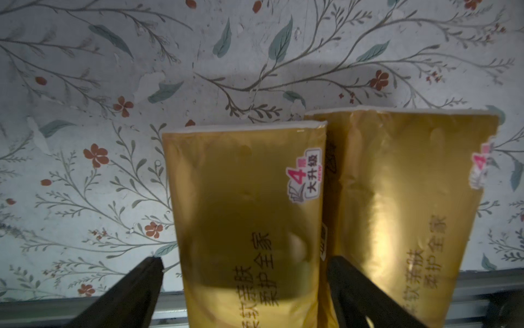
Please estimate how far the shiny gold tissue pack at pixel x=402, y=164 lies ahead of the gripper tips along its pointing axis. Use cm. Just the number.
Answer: 1.7
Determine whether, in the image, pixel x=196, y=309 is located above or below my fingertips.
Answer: below
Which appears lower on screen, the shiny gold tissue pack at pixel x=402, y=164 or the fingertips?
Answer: the fingertips
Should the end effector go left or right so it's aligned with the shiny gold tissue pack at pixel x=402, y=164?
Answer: right
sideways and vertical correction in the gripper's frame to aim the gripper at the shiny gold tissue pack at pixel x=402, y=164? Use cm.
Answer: right 7.5, then up 4.7
